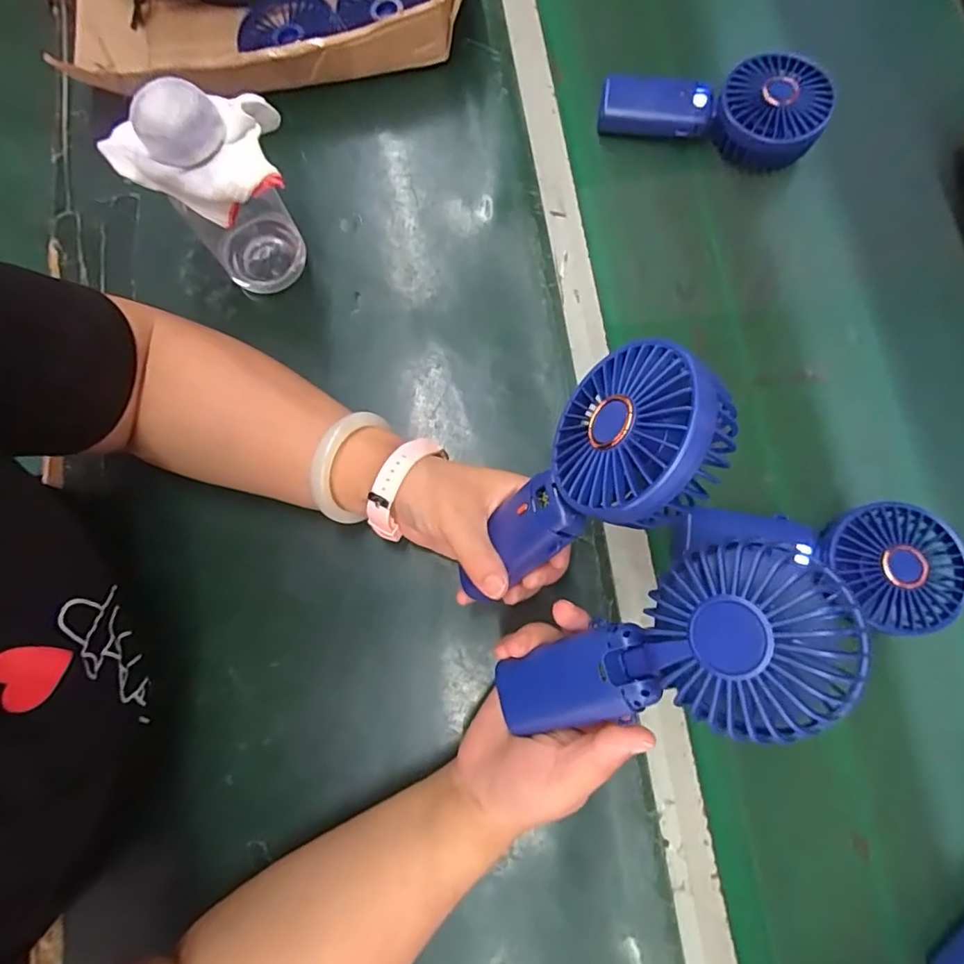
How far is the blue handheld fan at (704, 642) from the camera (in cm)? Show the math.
Edges: (494, 671), (868, 671)
Actual size ~ 18.0 cm
Size in the image = 868 - 494 = 374 px
Focal length ~ 550 px
Depth = focal length * actual size / size in the image = 550 * 18.0 / 374 = 26.5 cm
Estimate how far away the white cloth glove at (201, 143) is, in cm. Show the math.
Edges: (129, 106), (283, 185)
Actual size ~ 10.2 cm
Size in the image = sqrt((283 - 129)**2 + (185 - 106)**2) = 173 px
Depth = focal length * actual size / size in the image = 550 * 10.2 / 173 = 32.4 cm
